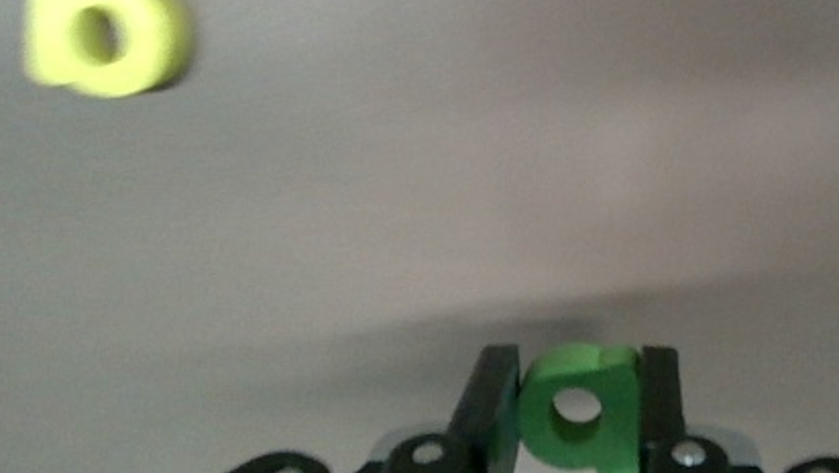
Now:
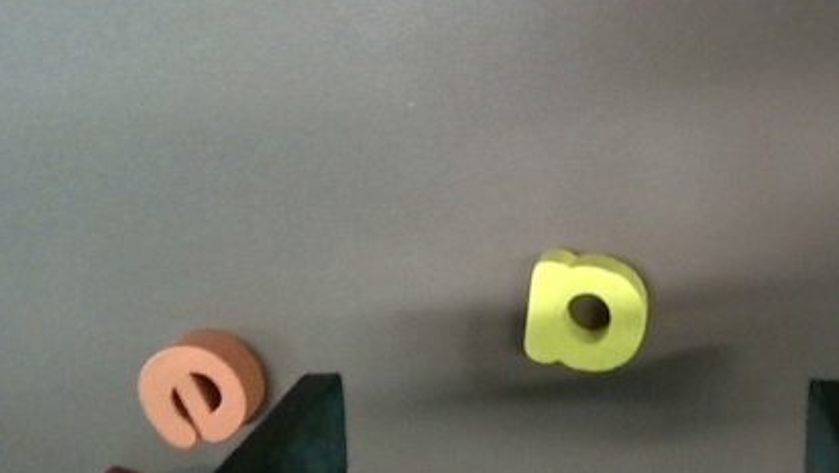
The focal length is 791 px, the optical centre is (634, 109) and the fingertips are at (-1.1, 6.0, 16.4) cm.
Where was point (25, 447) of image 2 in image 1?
out of view
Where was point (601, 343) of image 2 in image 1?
[114, 66]
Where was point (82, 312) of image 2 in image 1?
out of view
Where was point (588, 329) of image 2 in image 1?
[102, 51]
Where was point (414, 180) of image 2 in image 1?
out of view
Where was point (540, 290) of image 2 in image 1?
out of view
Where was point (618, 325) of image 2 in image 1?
[134, 47]
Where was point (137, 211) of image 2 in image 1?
out of view
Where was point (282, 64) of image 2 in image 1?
out of view
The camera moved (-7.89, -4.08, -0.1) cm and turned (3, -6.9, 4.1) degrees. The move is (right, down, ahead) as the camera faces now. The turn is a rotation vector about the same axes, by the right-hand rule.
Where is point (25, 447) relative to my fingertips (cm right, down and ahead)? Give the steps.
Match in image 1: out of view, so can't triangulate
Estimated depth ≈ 19.0 cm
Right of the camera ≈ -14.8 cm
Down from the camera ≈ 8.2 cm
From the fingertips = (right, down, depth) - fingertips = (-14.8, 8.2, 19.0) - (-1.1, 6.0, 16.4) = (-13.7, 2.2, 2.6) cm
Is that point where the fingertips would close? no
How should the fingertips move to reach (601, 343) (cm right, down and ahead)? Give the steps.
Match in image 1: (114, 66)
Lens distortion: small
Corrected for the turn = (114, 66) rotated by (-3, 6.9, -4.1) degrees = (241, 140)
Parallax in x = 241 - 601 = -360 px
Pixels from centre = 241 - 634 = -393 px
Depth = (focal length × move right - pixels from centre × move ahead) / parallax = (791 × (-7.89) - (-393) × (-0.1)) / (-360) = (-6240.99 - 39.3) / (-360) = -6280.29 / (-360) = 17.4 cm
Right of the camera = (x - centre x) × depth / focal length = (601 - 634) × 17.4 / 791 = -0.7 cm
Down from the camera = (y - centre y) × depth / focal length = (343 - 109) × 17.4 / 791 = 5.1 cm
From the fingertips = (right, down, depth) - fingertips = (-0.7, 5.1, 17.4) - (-1.1, 6.0, 16.4) = (0.4, -0.9, 1.0) cm
Is that point where the fingertips would close? maybe
